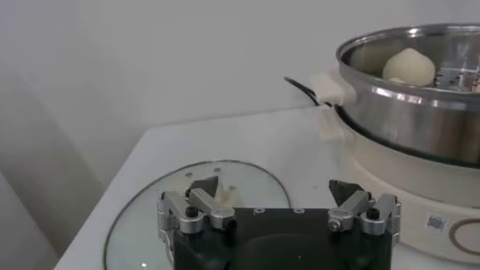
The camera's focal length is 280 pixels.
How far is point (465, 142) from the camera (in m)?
0.254
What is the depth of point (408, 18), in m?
0.622
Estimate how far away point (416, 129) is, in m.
0.274
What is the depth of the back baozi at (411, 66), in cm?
40.6
